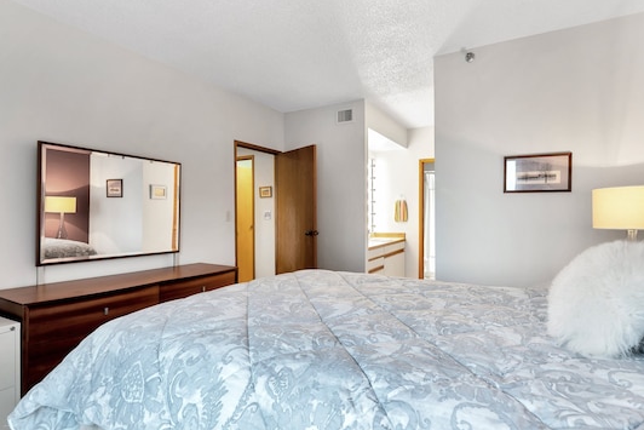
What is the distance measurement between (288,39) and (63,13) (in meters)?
1.55

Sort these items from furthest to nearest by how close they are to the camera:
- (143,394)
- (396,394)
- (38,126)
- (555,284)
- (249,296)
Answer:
(38,126) > (249,296) > (555,284) > (143,394) > (396,394)

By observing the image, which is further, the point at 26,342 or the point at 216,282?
the point at 216,282

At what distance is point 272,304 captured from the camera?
1.49m

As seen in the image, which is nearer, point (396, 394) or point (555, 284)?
point (396, 394)

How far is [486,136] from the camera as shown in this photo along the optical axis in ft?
9.80

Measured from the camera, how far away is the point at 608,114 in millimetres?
2584

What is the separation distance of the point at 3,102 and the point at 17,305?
4.19ft

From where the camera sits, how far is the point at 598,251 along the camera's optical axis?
48.3 inches

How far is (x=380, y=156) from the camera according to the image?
6145mm

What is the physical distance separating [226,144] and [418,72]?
213 centimetres

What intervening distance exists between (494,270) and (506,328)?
1952 mm

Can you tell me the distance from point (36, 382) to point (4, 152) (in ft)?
4.58

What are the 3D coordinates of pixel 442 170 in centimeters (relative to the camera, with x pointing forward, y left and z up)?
(317, -107, 40)

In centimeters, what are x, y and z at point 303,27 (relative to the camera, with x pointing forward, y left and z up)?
(259, 14, 138)

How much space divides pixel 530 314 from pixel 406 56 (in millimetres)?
2496

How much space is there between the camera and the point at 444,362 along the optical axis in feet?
3.07

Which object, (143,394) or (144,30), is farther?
(144,30)

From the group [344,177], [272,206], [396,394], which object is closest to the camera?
[396,394]

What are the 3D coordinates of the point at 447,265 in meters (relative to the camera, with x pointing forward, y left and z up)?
(3.15, -1.10, -0.44)

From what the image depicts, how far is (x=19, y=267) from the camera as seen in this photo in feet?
7.53

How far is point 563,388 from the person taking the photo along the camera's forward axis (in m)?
0.81

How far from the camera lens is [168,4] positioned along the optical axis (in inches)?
89.8
